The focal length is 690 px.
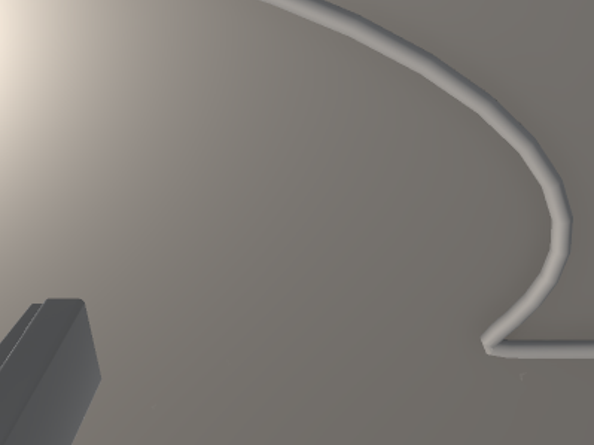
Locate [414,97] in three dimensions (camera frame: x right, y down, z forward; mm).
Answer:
(34, -37, 198)

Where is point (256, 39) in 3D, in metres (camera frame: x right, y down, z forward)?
(-0.011, -0.052, 0.194)

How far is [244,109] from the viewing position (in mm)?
206

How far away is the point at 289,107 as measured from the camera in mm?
204

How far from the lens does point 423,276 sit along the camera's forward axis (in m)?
0.231

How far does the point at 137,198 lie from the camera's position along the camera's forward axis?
0.226m

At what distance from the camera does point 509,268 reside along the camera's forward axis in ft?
0.740

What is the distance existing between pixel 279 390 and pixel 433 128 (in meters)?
0.120

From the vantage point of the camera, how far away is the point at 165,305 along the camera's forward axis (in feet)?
0.815

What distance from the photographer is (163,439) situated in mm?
285

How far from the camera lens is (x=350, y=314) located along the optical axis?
0.242m

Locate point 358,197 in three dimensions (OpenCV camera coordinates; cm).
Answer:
(1.9, -0.8, 21.7)

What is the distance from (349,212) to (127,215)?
0.073 meters

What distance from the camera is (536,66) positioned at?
7.47 inches

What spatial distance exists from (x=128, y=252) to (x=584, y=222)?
0.492ft
